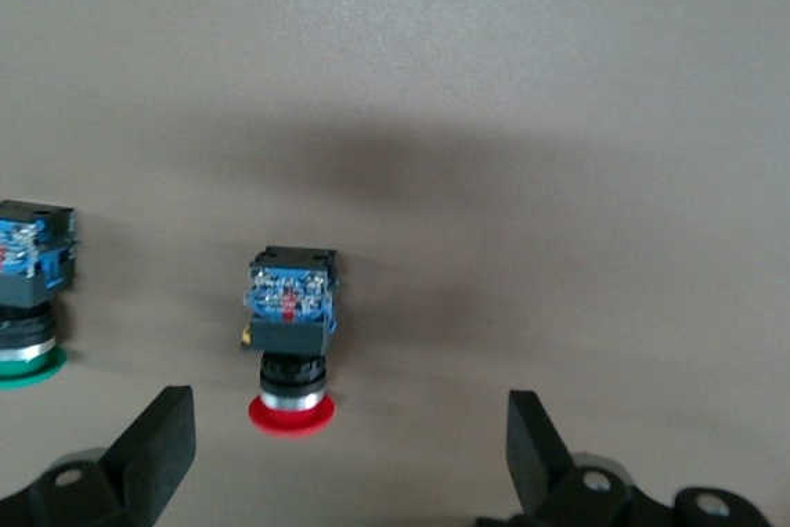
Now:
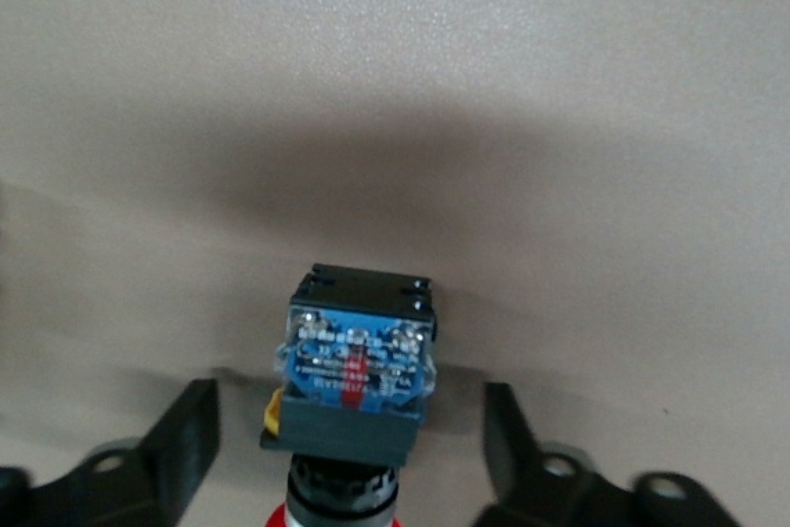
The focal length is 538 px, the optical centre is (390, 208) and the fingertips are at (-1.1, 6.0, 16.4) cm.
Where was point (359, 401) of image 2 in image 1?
[292, 317]
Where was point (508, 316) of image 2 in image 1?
[384, 268]
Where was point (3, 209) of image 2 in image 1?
[81, 227]
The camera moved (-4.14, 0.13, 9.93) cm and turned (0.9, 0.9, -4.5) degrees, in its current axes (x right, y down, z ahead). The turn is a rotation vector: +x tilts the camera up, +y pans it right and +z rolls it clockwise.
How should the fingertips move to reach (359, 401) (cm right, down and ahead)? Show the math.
Same point in image 1: (292, 317)
Lens distortion: small
Corrected for the turn = (292, 317) rotated by (-0.9, -0.9, 4.5) degrees = (274, 318)
Shift in x = 274 - 359 = -85 px
Pixels from centre = 274 - 390 = -116 px
Depth = (focal length * move right - pixels from centre * move ahead) / shift = (538 * (-4.14) - (-116) * 9.93) / (-85) = (-2227.32 - (-1151.88)) / (-85) = -1075.44 / (-85) = 12.7 cm
Right of the camera = (x - centre x) * depth / focal length = (359 - 390) * 12.7 / 538 = -0.7 cm
Down from the camera = (y - centre y) * depth / focal length = (401 - 208) * 12.7 / 538 = 4.6 cm
Offset = (right, down, depth) - fingertips = (-0.7, 4.6, 12.7) - (-1.1, 6.0, 16.4) = (0.4, -1.4, -3.7) cm
Is that point where the fingertips would close? no
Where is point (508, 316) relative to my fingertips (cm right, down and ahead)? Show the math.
Same point in image 1: (384, 268)
Lens distortion: small
Corrected for the turn = (384, 268) rotated by (-0.9, -0.9, 4.5) degrees = (371, 276)
Shift in x = 371 - 508 = -137 px
Pixels from centre = 371 - 390 = -19 px
Depth = (focal length * move right - pixels from centre * move ahead) / shift = (538 * (-4.14) - (-19) * 9.93) / (-137) = (-2227.32 - (-188.67)) / (-137) = -2038.65 / (-137) = 14.9 cm
Right of the camera = (x - centre x) * depth / focal length = (508 - 390) * 14.9 / 538 = 3.3 cm
Down from the camera = (y - centre y) * depth / focal length = (316 - 208) * 14.9 / 538 = 3.0 cm
Offset = (right, down, depth) - fingertips = (3.3, 3.0, 14.9) - (-1.1, 6.0, 16.4) = (4.4, -3.0, -1.5) cm
Is that point where the fingertips would close? no
